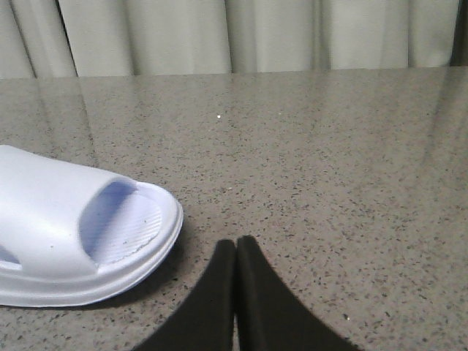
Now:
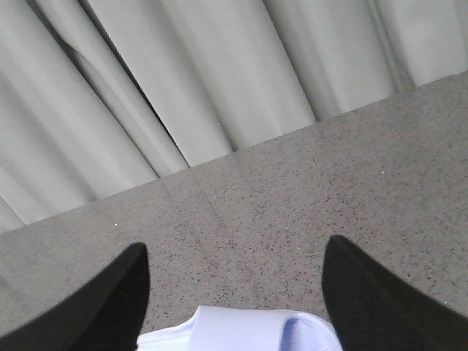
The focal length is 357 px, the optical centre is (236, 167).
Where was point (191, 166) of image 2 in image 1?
[80, 76]
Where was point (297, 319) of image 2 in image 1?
[134, 190]
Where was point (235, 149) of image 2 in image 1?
[136, 73]
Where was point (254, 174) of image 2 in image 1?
[149, 93]
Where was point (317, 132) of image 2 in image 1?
[229, 79]
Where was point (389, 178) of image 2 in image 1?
[284, 119]
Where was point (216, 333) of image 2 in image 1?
[18, 165]
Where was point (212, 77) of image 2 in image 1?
out of view
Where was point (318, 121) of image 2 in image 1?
[233, 72]
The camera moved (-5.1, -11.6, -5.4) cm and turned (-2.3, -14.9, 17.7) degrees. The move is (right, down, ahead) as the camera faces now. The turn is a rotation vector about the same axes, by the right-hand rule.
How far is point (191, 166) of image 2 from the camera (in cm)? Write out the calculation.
Match in image 1: (80, 76)
Lens distortion: small
With the camera's turn undone = (80, 76) rotated by (2.3, 14.9, -17.7) degrees = (159, 103)
Shift in y = 103 − 166 = -63 px
Pixels from centre = 103 − 167 = -64 px
Depth = (focal length × move down − pixels from centre × move ahead) ÷ shift = (357 × (-11.6) − (-64) × (-5.4)) ÷ (-63) = (-4141.2 − 345.6) ÷ (-63) = -4486.8 ÷ (-63) = 71.2 cm
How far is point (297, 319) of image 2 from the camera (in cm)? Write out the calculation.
Match in image 1: (134, 190)
Lens distortion: small
With the camera's turn undone = (134, 190) rotated by (2.3, 14.9, -17.7) degrees = (237, 190)
Shift in y = 190 − 319 = -129 px
Pixels from centre = 190 − 167 = 23 px
Depth = (focal length × move down − pixels from centre × move ahead) ÷ shift = (357 × (-11.6) − 23 × (-5.4)) ÷ (-129) = (-4141.2 − (-124.2)) ÷ (-129) = -4017 ÷ (-129) = 31.1 cm
